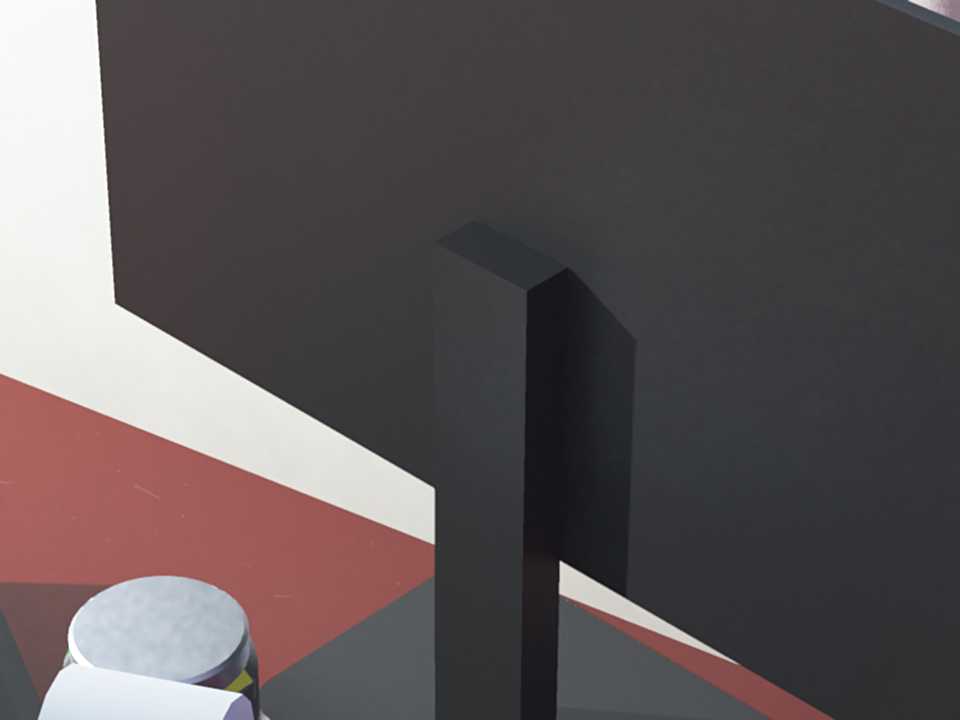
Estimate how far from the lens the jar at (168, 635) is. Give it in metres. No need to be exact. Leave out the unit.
1.5
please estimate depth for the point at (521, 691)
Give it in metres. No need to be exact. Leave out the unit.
1.6
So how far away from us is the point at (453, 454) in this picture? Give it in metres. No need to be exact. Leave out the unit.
1.5
